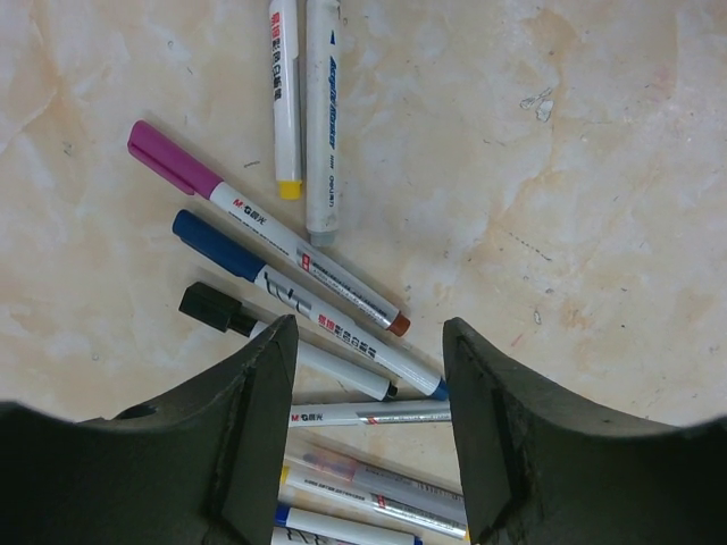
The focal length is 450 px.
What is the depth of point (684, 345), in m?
0.191
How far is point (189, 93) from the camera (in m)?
0.181
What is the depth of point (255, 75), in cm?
17.7
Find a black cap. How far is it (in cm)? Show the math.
Position in the image: (208, 305)
Opposite edges: (184, 293), (252, 327)
Size in pixels = √((252 − 184)² + (327 − 293)²) = 76 px
Real size ≈ 3.3 cm
Distance from the camera = focal length × real size / size in pixels = 450 × 3.3 / 76 = 19.5 cm
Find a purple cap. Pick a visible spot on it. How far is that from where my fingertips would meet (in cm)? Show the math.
Where the fingertips would meet: pixel (372, 330), depth ≈ 14.9 cm
Purple cap: pixel (150, 147), depth ≈ 17.8 cm
Forward = object depth − fingertip depth = 17.8 − 14.9 = 2.9 cm
Right of the fingertips ≈ -8.9 cm
Down from the fingertips ≈ -7.0 cm
Total distance = √(forward² + right² + down²) = √(2.9² + (-8.9)² + (-7.0)²) = 11.7 cm
